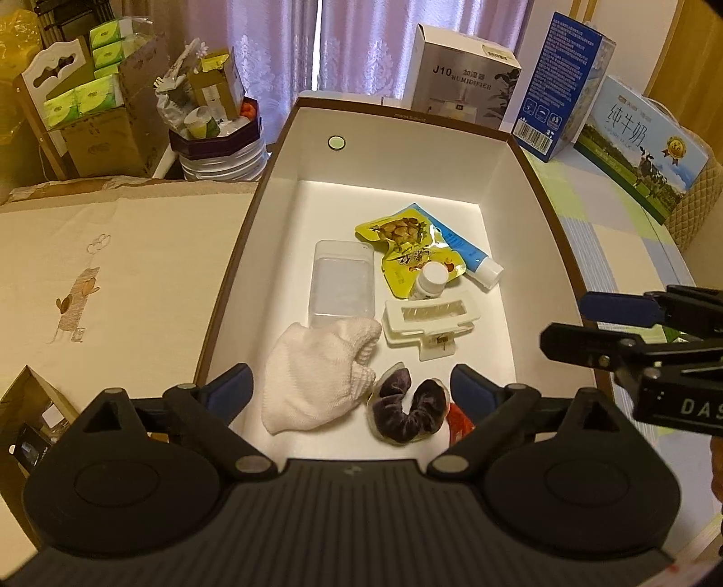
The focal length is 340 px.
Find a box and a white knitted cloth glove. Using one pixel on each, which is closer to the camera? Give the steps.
Box: pixel (576, 56), depth ≈ 35.0 cm
White knitted cloth glove: pixel (317, 378), depth ≈ 21.8 cm
Depths: 21.8 < 35.0
Closer: white knitted cloth glove
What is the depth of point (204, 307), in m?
0.60
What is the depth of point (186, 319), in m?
0.58
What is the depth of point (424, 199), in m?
0.41
